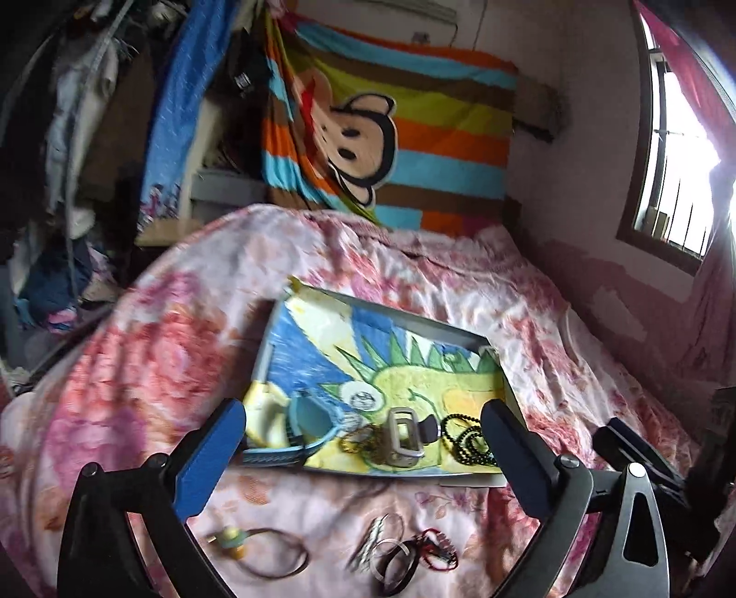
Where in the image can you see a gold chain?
(359, 439)

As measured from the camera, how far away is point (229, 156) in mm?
1072

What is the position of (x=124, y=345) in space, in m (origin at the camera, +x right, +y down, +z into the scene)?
(-0.293, 0.030, 0.256)

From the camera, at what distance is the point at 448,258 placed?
1.29m

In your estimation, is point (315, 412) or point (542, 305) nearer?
point (315, 412)

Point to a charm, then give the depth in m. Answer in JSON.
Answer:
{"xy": [230, 538], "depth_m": 0.155}

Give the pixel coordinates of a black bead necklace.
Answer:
(465, 435)

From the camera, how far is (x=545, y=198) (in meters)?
1.46

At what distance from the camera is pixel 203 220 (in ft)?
3.81

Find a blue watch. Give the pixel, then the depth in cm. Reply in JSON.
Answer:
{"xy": [308, 423], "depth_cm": 24.0}

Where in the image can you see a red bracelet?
(433, 548)

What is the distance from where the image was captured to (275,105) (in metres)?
0.93

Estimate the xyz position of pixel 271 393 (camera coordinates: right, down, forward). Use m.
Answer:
(-0.094, 0.075, 0.273)

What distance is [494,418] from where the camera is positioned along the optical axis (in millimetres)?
93

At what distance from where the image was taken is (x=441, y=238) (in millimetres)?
1412

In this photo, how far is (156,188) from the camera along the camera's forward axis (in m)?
0.70

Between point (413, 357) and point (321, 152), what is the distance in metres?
1.25

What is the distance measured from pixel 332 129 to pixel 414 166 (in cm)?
50.0

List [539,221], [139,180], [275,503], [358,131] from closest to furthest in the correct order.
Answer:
[275,503] < [139,180] < [358,131] < [539,221]

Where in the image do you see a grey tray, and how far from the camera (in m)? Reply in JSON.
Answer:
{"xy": [414, 318], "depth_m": 0.444}

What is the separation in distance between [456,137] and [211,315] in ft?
5.38

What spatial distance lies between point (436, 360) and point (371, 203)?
1243mm

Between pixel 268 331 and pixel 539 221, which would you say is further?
pixel 539 221
